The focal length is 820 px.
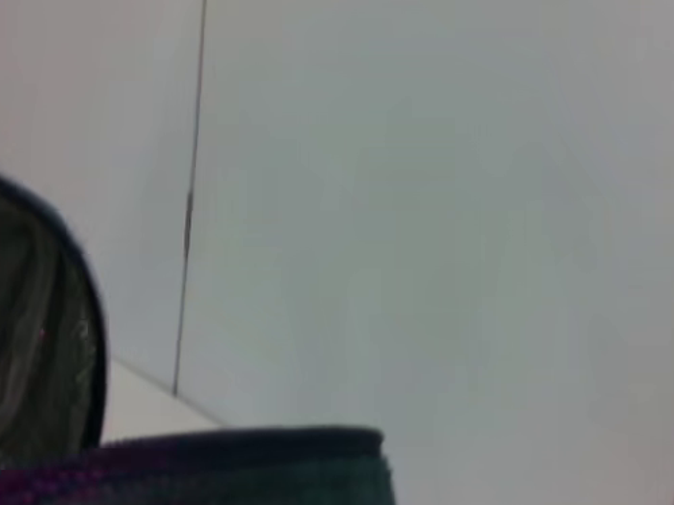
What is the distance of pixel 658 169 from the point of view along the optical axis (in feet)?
1.131

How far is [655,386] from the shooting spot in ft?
1.147

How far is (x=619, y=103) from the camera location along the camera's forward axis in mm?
355

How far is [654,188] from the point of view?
1.132 ft

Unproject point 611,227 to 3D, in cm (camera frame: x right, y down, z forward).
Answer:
(12.1, -1.1, 35.7)

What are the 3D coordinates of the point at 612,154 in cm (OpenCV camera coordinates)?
(12.1, -4.3, 35.7)

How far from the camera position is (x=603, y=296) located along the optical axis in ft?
1.182

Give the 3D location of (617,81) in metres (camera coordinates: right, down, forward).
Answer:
(0.122, -0.075, 0.356)

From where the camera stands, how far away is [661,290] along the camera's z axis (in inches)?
13.51

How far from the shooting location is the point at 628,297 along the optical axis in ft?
1.156

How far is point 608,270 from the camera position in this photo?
14.11 inches

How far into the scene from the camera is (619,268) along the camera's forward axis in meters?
0.355
